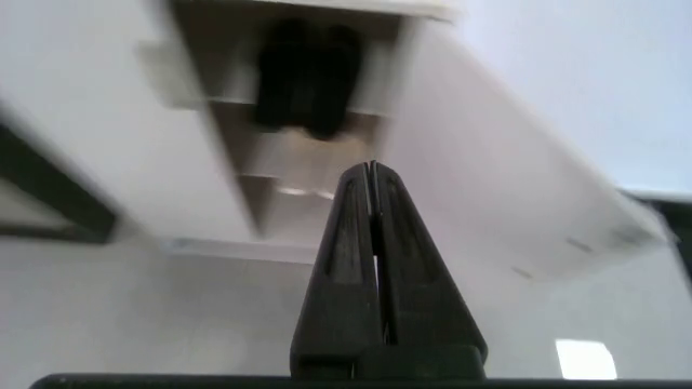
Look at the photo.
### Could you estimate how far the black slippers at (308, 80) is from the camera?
52.6 centimetres

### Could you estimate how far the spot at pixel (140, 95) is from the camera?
49.2 centimetres

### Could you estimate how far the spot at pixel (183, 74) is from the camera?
45.7 centimetres

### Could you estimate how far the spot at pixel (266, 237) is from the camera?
90.6 centimetres

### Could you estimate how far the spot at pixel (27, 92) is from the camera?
50.1 centimetres

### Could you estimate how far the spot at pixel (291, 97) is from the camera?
52.5 centimetres

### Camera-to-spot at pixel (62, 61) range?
44.4 centimetres

